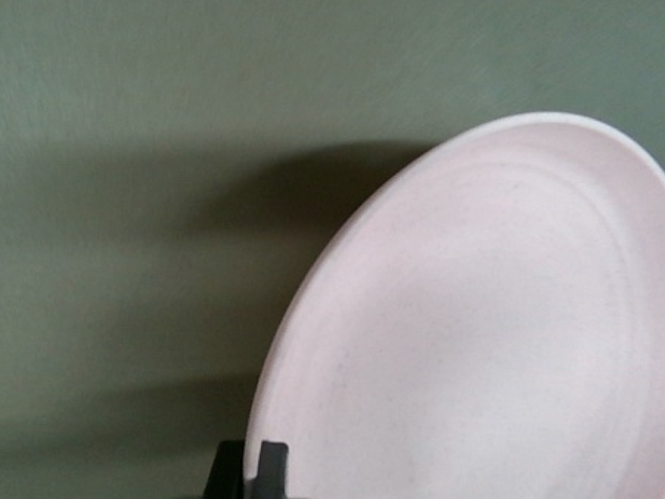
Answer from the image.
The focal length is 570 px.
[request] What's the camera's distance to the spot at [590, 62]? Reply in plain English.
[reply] I'd say 9.1 inches.
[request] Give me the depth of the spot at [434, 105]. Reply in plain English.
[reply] Approximately 8.3 inches.
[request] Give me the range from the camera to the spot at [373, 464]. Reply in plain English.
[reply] Estimated at 8.5 inches.
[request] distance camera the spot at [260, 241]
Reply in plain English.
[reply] Its depth is about 7.7 inches.
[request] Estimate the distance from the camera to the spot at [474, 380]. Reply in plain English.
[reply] Close to 9.0 inches.
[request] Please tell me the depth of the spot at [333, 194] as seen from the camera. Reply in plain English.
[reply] Depth: 8.0 inches.
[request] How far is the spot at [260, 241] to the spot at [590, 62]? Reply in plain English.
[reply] Looks like 5.7 inches.
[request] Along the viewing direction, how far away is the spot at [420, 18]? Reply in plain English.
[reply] It's 8.1 inches away.
